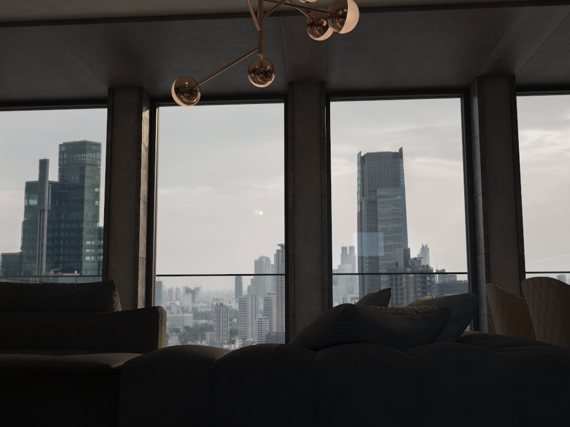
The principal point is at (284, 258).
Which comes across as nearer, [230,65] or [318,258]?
[230,65]

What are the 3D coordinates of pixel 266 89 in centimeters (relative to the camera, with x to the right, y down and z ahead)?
(-20, -181, 526)

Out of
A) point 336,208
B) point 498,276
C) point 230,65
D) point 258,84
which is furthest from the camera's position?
point 336,208

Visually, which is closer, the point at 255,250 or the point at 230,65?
the point at 230,65

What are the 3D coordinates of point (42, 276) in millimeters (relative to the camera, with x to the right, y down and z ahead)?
(-2642, 197, 5358)

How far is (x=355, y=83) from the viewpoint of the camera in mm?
5114

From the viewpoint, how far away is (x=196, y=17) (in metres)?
3.98

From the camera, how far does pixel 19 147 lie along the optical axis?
552 centimetres

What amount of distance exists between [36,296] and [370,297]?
1.47 metres

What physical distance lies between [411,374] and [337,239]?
422 cm

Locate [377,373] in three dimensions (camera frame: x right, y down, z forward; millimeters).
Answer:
(192, 238, 1016)

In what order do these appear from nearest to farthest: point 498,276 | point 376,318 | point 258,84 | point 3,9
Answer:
1. point 376,318
2. point 258,84
3. point 3,9
4. point 498,276

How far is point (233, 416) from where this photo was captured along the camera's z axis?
101 centimetres

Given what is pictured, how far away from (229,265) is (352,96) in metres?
2.25

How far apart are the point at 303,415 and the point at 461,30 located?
163 inches

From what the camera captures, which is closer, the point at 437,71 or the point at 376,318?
the point at 376,318

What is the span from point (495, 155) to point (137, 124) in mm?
3683

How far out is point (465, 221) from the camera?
514cm

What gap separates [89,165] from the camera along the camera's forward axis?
5.45 metres

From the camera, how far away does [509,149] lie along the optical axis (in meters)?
4.91

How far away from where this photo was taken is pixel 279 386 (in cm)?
102

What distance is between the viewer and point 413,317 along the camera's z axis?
1371 millimetres

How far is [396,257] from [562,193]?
184 centimetres
